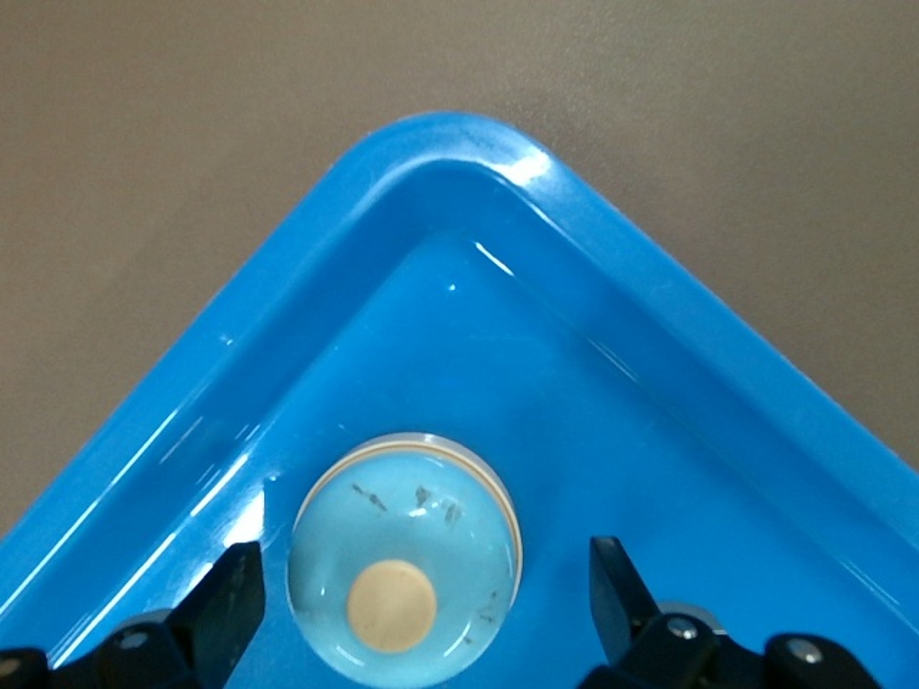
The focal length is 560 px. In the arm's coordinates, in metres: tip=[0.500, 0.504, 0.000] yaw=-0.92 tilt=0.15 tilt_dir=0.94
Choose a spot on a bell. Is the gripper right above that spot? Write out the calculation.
Bell: pixel (405, 574)
Spot straight below the gripper: (426, 549)
Gap right in the picture ~ -0.001 m
Gap up in the picture ~ 0.007 m (as if seen from straight overhead; perspective puts the point's pixel below the landing spot)
Picture right, in the arm's axes = (cos(yaw), sin(yaw)) = (cos(-0.92), sin(-0.92)) = (0.606, -0.796)
Picture up, in the arm's axes = (-sin(yaw), cos(yaw)) = (0.796, 0.606)
Move = gap right * picture right + gap up * picture up = -0.001 * (0.606, -0.796) + 0.007 * (0.796, 0.606) = (0.005, 0.005) m
Goal = tip + move = (0.500, 0.504) + (0.005, 0.005) = (0.505, 0.509) m
Distance to move = sqrt(0.005**2 + 0.005**2) = 0.007 m
Lined up (within 0.02 m)? 0.007 < 0.02, so yes
